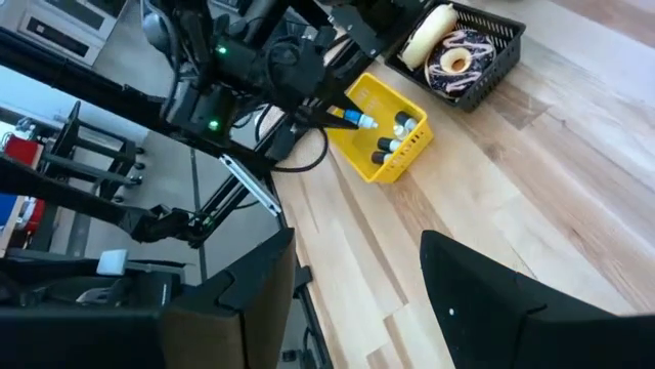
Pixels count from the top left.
How far left/right, up/down and in/out from the fingertips is the yellow basket located at [376, 97]?
Seen from the gripper's frame, the fingertips reach the yellow basket located at [376, 97] by moving 6.3 cm to the right, 0.1 cm up and 43.9 cm forward.
Which way should I jog the tool to line it up with the chocolate donut located at [457, 60], left or right?
Measured against the claw, the chocolate donut located at [457, 60] lies right.
How far is it, along the gripper's heading, from the fingertips to the small bottle located at [387, 144]?
Along where the gripper points, the separation between its tips and the small bottle located at [387, 144] is 37.6 cm.
From the fingertips, how far forward (along the gripper axis) is the chocolate donut located at [457, 60]?
Along where the gripper points, the separation between its tips and the chocolate donut located at [457, 60] is 34.3 cm.
Estimate the vertical offset, in the gripper frame, from the end-effector axis to the chocolate donut located at [457, 60].
In the gripper's own frame, the chocolate donut located at [457, 60]'s up/down displacement from the approach line is 5.5 cm up.
Left/right offset of the small bottle located at [387, 144] with respect to the end effector?
Compared with the fingertips, the small bottle located at [387, 144] sits off to the side by 7.3 cm to the right.
